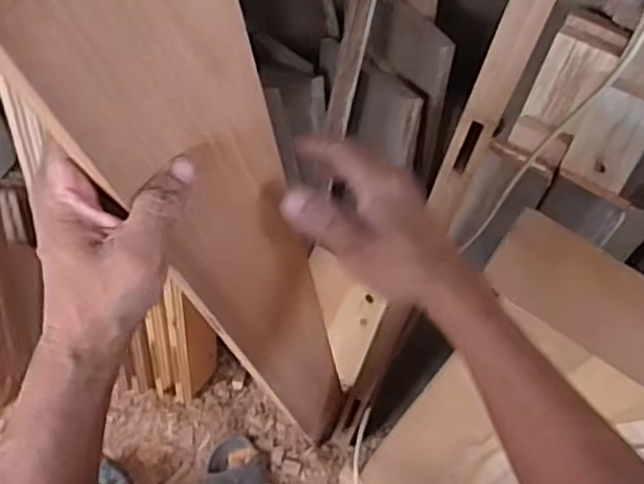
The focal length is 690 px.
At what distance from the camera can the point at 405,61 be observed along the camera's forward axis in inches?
45.04

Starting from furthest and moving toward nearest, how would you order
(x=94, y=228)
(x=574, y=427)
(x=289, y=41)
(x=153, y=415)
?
(x=153, y=415), (x=289, y=41), (x=574, y=427), (x=94, y=228)

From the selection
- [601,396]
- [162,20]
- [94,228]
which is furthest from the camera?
[601,396]

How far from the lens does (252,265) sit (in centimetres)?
56.0

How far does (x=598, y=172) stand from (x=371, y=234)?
595 mm

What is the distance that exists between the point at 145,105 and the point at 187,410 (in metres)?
1.18

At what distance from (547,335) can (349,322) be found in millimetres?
698

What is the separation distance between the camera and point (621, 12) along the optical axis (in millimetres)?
881

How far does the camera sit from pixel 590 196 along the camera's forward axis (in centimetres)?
92.3

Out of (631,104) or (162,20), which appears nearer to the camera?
(162,20)

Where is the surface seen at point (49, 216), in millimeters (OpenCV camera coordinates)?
(-139, -14, 366)

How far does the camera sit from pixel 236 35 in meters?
0.35

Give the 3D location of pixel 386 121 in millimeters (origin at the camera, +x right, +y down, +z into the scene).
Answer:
(114, -210, 1174)

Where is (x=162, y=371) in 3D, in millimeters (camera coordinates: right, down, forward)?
(-303, 246, 1368)

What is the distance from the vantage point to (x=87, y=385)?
0.39 metres

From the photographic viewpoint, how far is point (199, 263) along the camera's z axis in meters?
0.48

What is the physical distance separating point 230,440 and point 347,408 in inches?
10.76

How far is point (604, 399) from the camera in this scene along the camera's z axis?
2.256 feet

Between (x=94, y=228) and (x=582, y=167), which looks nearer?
(x=94, y=228)

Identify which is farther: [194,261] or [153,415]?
[153,415]

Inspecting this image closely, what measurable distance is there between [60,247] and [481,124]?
44.8cm

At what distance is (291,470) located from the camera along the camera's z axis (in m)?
1.37

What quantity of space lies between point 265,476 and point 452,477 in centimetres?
43.9
